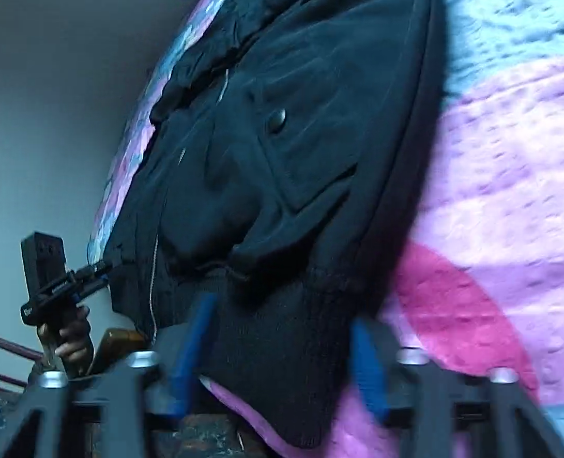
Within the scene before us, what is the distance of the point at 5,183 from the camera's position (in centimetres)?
86.8

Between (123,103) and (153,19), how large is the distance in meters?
0.405

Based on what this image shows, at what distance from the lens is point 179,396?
0.069 metres

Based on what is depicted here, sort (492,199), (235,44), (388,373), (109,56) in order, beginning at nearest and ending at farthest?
(388,373) → (492,199) → (235,44) → (109,56)

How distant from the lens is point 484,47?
12.4 centimetres

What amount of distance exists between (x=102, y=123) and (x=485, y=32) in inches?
56.10

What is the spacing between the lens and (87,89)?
111.9 centimetres

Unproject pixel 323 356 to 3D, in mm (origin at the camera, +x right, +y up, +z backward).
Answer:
(19, -57, -135)

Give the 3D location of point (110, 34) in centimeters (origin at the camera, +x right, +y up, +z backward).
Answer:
(-80.6, 91.3, -113.5)

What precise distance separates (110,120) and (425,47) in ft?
4.605

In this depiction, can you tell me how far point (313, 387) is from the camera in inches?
5.36

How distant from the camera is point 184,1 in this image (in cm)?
95.1

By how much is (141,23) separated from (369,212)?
1.445 metres

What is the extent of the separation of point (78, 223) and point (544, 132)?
4.359 ft

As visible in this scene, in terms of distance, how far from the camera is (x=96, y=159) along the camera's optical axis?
3.777ft

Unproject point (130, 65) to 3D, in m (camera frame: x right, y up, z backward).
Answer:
(-0.722, 0.774, -1.244)

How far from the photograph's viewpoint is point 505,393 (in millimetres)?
58

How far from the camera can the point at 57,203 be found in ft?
3.337

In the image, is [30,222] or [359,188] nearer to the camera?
[359,188]

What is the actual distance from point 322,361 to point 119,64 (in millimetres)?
1563

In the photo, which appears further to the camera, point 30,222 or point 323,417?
point 30,222

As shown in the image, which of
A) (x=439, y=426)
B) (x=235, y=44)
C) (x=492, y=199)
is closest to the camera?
(x=439, y=426)

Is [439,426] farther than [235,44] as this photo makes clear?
No
